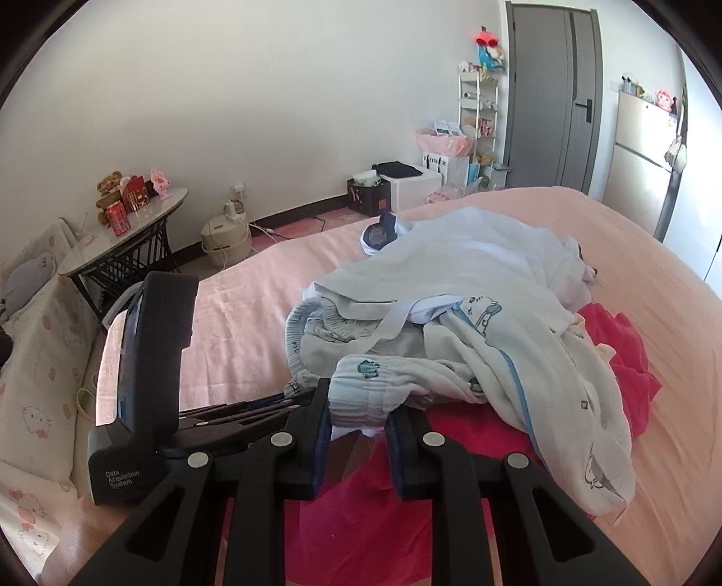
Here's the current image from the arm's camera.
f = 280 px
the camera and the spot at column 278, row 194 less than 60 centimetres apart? nope
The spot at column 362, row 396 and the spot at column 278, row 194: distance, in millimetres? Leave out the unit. 1640
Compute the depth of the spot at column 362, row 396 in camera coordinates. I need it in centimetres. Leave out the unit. 10.6
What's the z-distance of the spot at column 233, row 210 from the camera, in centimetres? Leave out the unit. 124.3
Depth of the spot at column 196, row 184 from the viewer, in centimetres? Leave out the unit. 119.4
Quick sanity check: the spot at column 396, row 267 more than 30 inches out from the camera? nope
